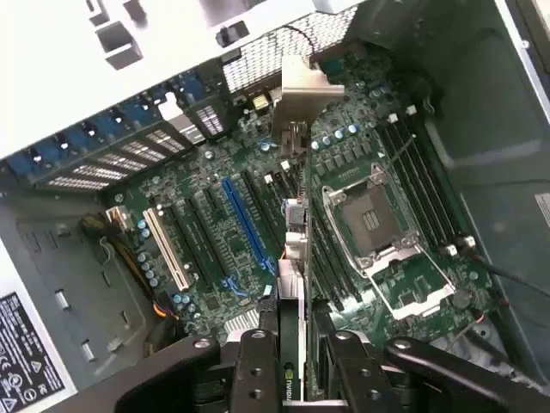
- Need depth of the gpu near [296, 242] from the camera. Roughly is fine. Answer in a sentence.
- The z-distance from the camera to the gpu near [296, 242] is 15 cm.
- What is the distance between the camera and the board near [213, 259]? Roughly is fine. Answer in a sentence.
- The depth of the board near [213, 259] is 34 cm.
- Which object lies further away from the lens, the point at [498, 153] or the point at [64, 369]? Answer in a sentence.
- Of the point at [498, 153] and the point at [64, 369], the more remote from the camera is the point at [498, 153].
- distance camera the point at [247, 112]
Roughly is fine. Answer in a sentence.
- The estimated depth of the point at [247, 112] from the camera is 33 cm.
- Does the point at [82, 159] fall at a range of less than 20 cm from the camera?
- No.
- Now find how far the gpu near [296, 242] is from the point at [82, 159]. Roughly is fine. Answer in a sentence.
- A straight line from the point at [82, 159] to the gpu near [296, 242] would be 17 cm long.
